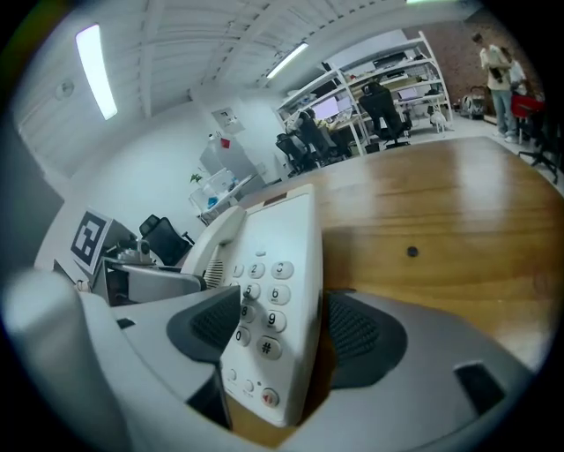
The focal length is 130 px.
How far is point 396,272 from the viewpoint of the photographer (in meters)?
0.10

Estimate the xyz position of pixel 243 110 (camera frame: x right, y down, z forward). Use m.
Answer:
(-0.860, -2.475, 2.326)

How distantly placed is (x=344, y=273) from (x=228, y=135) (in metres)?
2.35

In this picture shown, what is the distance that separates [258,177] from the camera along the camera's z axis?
2.16 meters

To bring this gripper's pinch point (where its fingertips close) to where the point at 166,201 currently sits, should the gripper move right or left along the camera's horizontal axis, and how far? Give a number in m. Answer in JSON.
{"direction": "left", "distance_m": 1.812}

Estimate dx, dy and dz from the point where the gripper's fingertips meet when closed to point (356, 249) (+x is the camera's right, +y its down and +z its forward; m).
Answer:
(0.092, -0.023, 0.034)

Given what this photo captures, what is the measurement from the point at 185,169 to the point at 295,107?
11.110ft

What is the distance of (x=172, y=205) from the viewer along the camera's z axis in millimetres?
1727

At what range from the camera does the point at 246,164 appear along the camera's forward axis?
2004 millimetres

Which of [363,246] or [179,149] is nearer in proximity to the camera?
[363,246]

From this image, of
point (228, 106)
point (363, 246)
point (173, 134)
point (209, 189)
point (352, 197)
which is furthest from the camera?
point (228, 106)

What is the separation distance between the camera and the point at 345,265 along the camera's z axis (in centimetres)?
13.5

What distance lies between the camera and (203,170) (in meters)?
2.03

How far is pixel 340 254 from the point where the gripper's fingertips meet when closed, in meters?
0.09

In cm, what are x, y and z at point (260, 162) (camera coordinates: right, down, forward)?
(-47.5, -128.5, 263.4)

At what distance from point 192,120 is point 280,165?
2116 mm

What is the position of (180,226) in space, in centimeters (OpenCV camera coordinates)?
(-165.0, 4.3, 182.1)

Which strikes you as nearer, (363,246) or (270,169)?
(363,246)

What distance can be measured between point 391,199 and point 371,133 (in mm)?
3474

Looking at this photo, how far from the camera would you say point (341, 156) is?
2.39m

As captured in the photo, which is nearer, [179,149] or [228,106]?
[179,149]

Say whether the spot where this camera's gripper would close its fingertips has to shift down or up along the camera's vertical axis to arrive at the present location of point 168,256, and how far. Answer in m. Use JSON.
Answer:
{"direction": "down", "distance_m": 0.403}

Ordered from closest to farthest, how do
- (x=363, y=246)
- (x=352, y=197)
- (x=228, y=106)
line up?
(x=363, y=246) < (x=352, y=197) < (x=228, y=106)

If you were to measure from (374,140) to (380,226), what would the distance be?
10.879ft

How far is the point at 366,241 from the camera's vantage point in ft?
0.46

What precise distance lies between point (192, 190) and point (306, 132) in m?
2.06

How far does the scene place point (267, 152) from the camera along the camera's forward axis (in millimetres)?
2792
